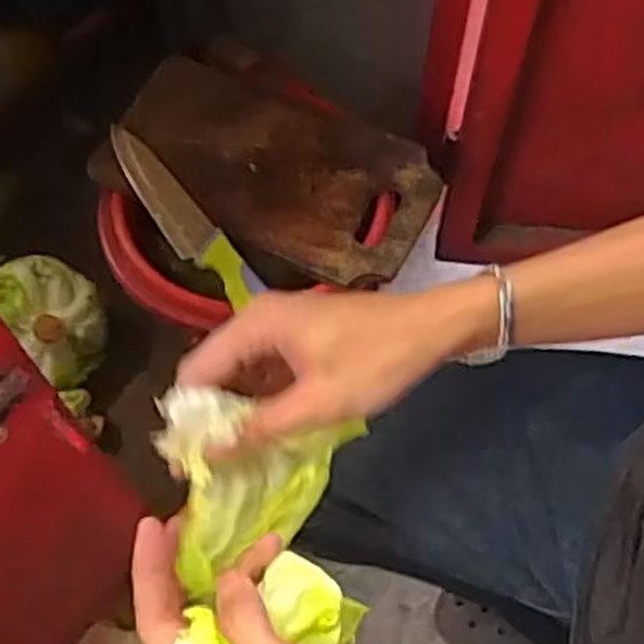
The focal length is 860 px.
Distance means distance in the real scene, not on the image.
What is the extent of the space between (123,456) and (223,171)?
1.037 ft

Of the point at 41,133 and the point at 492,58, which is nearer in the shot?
the point at 492,58

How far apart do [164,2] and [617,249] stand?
786mm

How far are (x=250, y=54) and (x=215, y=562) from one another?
721mm

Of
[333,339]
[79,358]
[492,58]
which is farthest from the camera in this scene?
[79,358]

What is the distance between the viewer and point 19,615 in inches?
25.62

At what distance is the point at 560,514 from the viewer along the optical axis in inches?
21.78

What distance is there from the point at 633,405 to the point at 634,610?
14.9 cm

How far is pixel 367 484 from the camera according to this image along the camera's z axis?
61.1cm

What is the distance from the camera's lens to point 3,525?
551mm

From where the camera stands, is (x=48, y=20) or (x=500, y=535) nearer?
(x=500, y=535)

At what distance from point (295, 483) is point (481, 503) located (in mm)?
185

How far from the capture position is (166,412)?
0.407m

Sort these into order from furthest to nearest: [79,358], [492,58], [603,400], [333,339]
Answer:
[79,358]
[492,58]
[603,400]
[333,339]

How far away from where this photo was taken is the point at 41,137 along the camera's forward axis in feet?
3.498

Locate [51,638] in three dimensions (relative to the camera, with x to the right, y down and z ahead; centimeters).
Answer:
(-23.5, 27.4, 73.1)

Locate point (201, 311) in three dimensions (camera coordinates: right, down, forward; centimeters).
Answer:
(-9.9, -0.9, 71.0)

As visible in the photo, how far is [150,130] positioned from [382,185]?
20.8cm

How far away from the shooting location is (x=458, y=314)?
0.425 metres

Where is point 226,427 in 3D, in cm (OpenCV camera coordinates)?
(-4.6, 5.1, 41.5)

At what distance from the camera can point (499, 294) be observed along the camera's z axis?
0.429 meters

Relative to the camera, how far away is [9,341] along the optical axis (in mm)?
441

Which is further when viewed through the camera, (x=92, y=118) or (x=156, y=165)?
(x=92, y=118)
